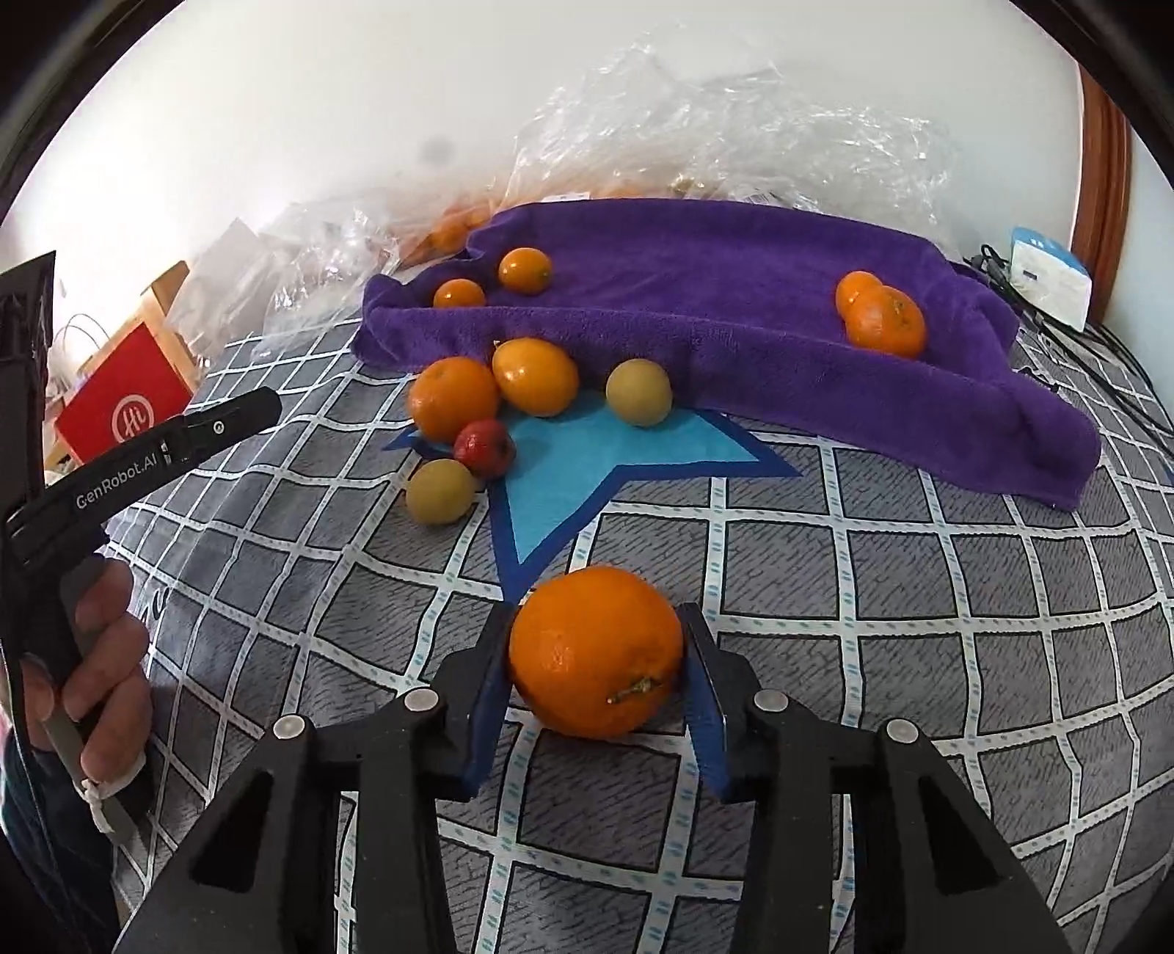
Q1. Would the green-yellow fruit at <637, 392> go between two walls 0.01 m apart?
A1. no

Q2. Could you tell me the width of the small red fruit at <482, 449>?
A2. around 0.022 m

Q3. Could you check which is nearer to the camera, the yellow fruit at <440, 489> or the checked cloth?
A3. the checked cloth

